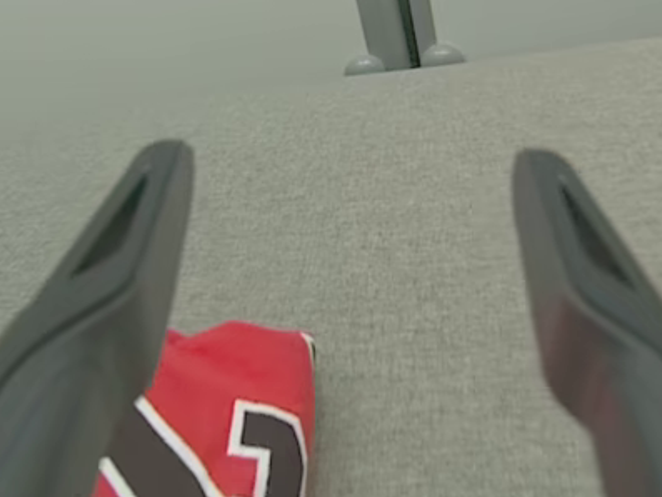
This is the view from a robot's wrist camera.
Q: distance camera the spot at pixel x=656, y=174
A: Approximately 290mm.
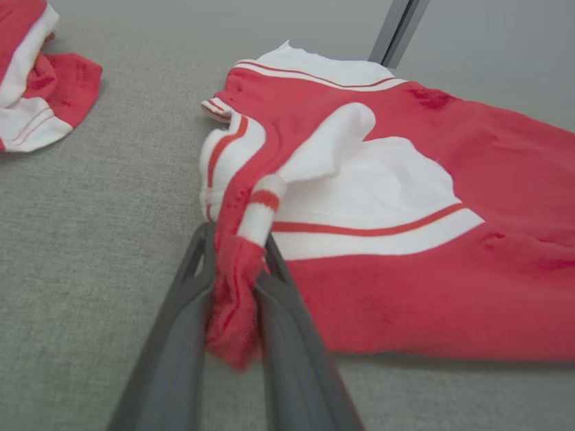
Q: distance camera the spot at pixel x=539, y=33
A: Approximately 694mm.
